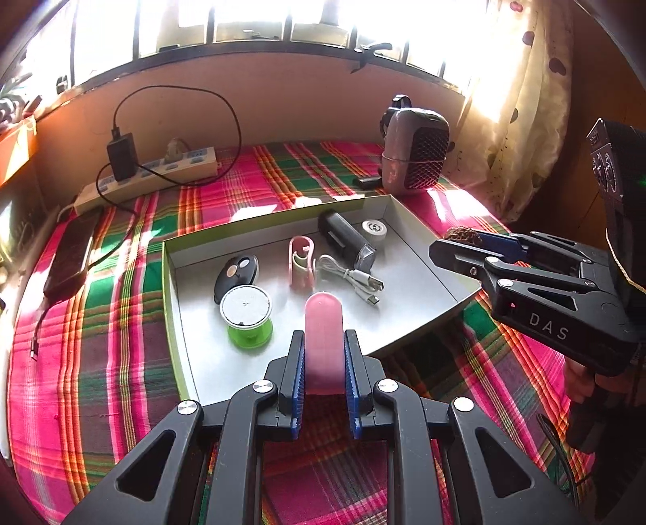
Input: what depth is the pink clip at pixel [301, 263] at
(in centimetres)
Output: About 20.9 centimetres
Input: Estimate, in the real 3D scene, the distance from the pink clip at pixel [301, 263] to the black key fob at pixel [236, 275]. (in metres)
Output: About 0.055 metres
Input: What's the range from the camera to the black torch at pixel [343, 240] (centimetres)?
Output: About 22.0 centimetres
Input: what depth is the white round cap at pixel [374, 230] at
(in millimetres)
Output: About 243 millimetres
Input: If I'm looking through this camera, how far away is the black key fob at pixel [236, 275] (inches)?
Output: About 7.2 inches
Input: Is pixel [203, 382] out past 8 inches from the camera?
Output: No
